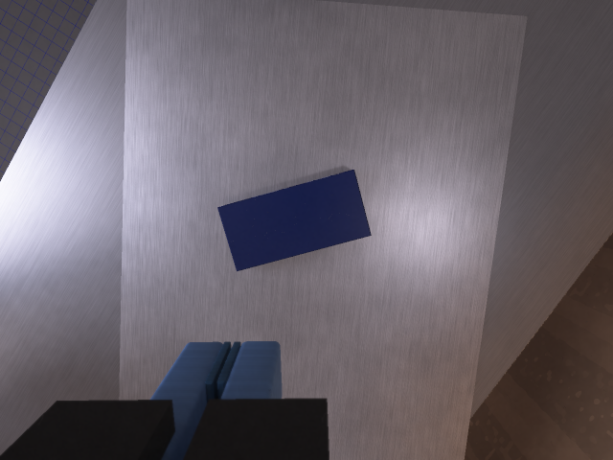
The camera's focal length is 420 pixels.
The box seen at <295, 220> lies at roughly 36 centimetres from the camera.
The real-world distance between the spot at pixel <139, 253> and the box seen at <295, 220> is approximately 16 centimetres.
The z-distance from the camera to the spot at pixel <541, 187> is 38 centimetres.
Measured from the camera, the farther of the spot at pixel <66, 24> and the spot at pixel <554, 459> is the spot at pixel <66, 24>.
